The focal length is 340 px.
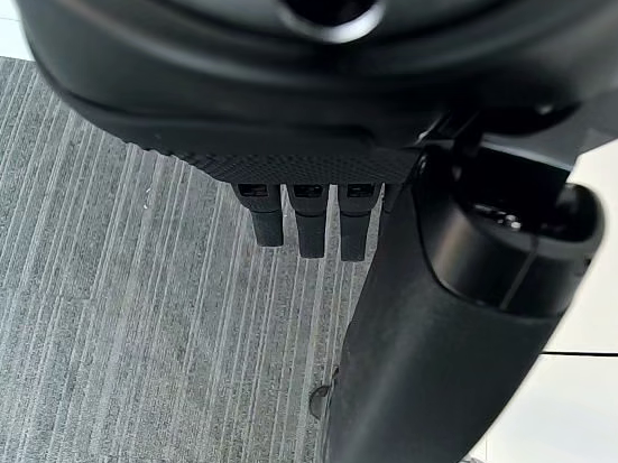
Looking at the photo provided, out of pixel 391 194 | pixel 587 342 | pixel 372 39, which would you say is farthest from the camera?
pixel 587 342

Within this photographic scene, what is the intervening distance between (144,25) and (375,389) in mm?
74

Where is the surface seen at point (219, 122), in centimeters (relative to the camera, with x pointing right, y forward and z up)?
(-1.5, 6.0, 1.8)

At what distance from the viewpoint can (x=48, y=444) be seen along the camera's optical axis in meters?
0.52

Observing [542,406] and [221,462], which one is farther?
[221,462]

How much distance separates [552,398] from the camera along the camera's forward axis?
1.169 feet

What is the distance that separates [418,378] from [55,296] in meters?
0.63

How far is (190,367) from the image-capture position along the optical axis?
532 millimetres

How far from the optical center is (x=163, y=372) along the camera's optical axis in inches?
20.89

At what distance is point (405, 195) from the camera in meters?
0.06

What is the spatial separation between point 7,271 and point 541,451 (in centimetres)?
77.2

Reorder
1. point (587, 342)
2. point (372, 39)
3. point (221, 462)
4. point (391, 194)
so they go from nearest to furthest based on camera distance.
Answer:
point (372, 39), point (391, 194), point (587, 342), point (221, 462)

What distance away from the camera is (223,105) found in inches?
2.18

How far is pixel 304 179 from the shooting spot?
3.49 inches

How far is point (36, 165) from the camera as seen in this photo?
0.59 meters

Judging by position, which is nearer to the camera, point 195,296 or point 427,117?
point 427,117

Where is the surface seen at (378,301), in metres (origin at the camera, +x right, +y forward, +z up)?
(0.014, 0.068, -0.014)

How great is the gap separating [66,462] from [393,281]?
26.38 inches

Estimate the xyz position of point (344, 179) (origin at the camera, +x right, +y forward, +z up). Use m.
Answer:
(0.009, 0.085, 0.013)

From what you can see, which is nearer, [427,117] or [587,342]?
[427,117]

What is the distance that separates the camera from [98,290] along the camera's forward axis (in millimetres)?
552

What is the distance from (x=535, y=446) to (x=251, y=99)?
1.635 feet

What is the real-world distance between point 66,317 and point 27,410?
14.4cm
